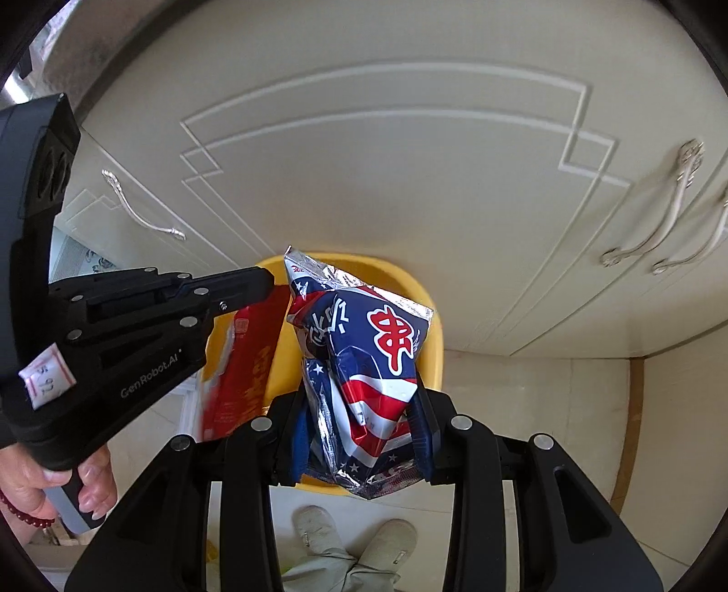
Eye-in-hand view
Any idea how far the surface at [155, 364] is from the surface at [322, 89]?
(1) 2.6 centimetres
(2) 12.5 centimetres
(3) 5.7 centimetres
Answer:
(2) 12.5 centimetres
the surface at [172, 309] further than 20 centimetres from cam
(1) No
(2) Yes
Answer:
(1) No
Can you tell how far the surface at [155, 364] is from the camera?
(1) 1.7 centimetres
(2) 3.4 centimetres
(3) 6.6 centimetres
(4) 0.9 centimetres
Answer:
(3) 6.6 centimetres
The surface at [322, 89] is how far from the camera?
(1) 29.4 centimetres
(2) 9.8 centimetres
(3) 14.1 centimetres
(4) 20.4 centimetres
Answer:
(2) 9.8 centimetres
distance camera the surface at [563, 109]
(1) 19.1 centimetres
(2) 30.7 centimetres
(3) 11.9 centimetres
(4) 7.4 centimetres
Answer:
(4) 7.4 centimetres
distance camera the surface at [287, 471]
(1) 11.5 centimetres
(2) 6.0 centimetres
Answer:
(2) 6.0 centimetres
